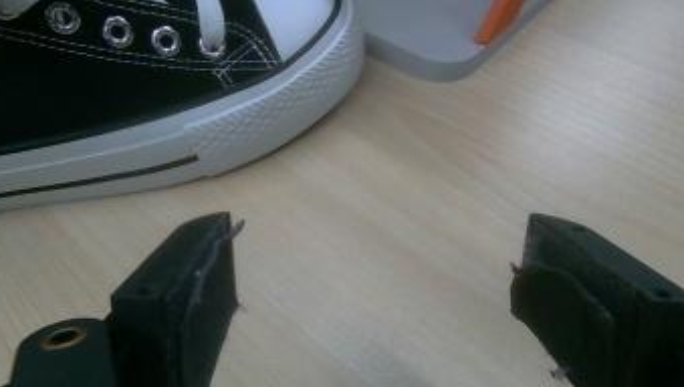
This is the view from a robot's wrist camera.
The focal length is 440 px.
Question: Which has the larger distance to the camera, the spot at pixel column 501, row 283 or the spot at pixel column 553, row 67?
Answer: The spot at pixel column 553, row 67

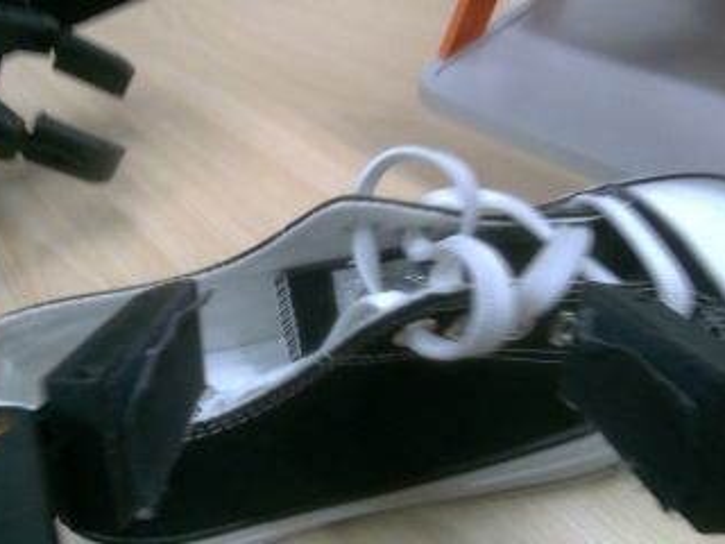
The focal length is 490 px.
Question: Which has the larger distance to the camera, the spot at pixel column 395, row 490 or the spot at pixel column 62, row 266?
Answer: The spot at pixel column 62, row 266

